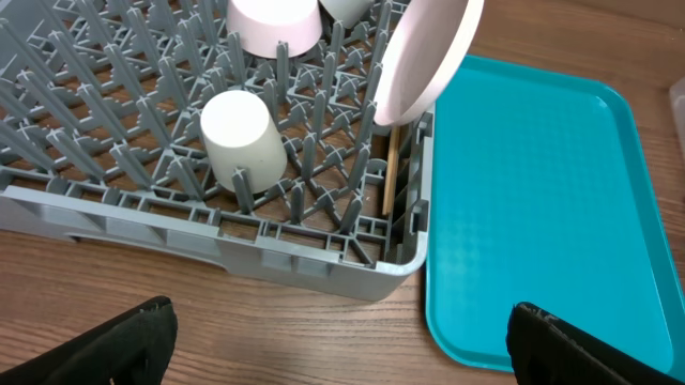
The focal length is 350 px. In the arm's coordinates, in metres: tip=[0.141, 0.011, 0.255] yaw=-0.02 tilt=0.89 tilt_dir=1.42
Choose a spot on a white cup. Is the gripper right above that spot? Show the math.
White cup: pixel (243, 144)
Going straight down, the gripper lands at: (300, 341)
Offset right in the picture ≈ -0.059 m
Offset up in the picture ≈ 0.144 m
Picture right, in the arm's axes = (cos(yaw), sin(yaw)) = (cos(-0.02), sin(-0.02)) = (1.000, -0.020)
Picture up, in the arm's axes = (-sin(yaw), cos(yaw)) = (0.020, 1.000)
Move = offset right × picture right + offset up × picture up = -0.059 × (1.000, -0.020) + 0.144 × (0.020, 1.000) = (-0.056, 0.145) m
New position = tip + move = (0.141, 0.011) + (-0.056, 0.145) = (0.085, 0.156) m
Distance to move = √((-0.056)² + 0.145²) = 0.155 m
Lined up (within 0.02 m)? 0.155 ≥ 0.02, so no
